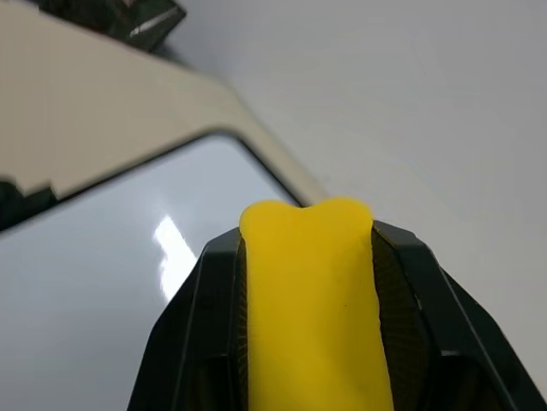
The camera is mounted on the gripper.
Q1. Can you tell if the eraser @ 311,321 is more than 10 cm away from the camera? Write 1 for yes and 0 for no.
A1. 0

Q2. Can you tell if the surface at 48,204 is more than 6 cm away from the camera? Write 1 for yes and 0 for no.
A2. 1

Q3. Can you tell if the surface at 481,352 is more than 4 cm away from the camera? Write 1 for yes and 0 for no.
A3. 1

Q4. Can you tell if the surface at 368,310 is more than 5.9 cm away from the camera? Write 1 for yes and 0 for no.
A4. 1

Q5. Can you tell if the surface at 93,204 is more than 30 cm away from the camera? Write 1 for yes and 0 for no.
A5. 0

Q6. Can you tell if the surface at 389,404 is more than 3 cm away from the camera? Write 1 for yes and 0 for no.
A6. 1

